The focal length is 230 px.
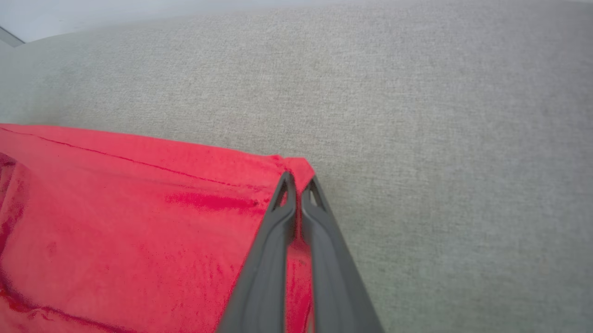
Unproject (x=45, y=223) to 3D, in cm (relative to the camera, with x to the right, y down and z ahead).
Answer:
(-24.1, 5.7, 20.5)

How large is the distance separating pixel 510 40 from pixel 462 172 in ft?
0.480

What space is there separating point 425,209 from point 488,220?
0.039 meters

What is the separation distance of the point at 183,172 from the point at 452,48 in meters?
0.259

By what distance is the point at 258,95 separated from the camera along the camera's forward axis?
0.695 ft

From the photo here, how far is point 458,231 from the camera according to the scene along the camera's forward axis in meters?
0.142

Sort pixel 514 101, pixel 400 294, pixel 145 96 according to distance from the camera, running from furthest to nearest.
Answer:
pixel 145 96 → pixel 514 101 → pixel 400 294

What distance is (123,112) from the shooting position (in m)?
0.239

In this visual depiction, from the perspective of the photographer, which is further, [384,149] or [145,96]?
[145,96]

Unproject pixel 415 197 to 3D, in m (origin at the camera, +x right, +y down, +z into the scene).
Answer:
(0.083, 0.023, 0.154)

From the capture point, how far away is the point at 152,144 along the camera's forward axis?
20.0 cm

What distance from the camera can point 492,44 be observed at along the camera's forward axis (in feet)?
0.636

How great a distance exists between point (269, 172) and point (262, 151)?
28 millimetres

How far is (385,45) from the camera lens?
21.2 cm

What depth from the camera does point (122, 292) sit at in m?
0.167

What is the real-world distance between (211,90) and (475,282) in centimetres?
26.0

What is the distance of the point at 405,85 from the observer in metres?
0.189

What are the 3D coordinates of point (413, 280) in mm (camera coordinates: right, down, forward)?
(73, 72, 137)

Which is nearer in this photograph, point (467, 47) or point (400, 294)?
point (400, 294)

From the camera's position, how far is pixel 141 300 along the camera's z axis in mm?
162

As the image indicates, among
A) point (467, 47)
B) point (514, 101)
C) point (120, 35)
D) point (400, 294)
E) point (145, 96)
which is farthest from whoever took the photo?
point (120, 35)

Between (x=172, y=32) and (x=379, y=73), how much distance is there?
10.85 inches

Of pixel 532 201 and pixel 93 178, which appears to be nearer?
pixel 532 201
